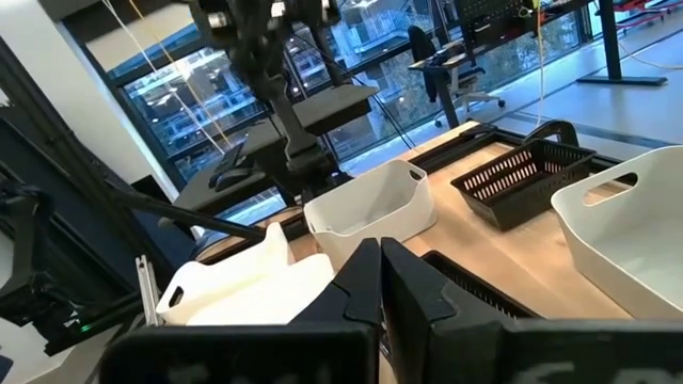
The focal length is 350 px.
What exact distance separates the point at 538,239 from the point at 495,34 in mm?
2250

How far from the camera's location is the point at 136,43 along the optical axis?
3184 mm

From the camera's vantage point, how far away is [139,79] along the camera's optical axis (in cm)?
332.5

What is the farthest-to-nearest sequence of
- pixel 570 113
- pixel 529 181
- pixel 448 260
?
1. pixel 570 113
2. pixel 529 181
3. pixel 448 260

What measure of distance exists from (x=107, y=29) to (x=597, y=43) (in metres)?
5.05

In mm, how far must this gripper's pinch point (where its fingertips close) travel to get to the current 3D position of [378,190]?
538

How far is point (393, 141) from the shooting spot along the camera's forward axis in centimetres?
368.6

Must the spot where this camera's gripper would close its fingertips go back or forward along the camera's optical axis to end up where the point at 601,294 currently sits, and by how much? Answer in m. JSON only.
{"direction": "forward", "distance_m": 0.216}

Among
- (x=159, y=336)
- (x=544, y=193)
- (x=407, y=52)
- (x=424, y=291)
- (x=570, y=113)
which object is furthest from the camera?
(x=407, y=52)

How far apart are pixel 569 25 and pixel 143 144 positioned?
4645 millimetres

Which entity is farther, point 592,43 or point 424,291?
point 592,43

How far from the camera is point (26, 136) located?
7.951 ft

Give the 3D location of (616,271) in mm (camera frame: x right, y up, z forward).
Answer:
(221, -66, 281)

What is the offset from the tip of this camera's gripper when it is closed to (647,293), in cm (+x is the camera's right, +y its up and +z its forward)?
(21.3, -5.8, 14.5)

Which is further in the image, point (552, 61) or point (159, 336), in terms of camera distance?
point (552, 61)

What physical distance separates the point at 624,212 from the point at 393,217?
0.899 feet

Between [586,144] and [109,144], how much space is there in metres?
3.99

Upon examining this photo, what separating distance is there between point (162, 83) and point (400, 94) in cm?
239.7

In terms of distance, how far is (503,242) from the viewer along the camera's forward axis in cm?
44.7

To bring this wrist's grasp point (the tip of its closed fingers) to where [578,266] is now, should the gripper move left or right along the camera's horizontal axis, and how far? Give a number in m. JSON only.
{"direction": "right", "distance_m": 0.229}

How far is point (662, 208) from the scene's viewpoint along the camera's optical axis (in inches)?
14.02

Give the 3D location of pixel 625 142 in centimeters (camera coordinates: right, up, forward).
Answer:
(175.7, 31.5, 215.6)

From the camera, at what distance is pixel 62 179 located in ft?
8.26

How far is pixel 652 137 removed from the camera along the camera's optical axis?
208.6 cm

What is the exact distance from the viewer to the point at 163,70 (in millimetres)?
3333

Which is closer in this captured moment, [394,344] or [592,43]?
[394,344]

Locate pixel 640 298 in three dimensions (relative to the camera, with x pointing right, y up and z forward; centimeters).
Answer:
(22.8, -8.3, 26.6)
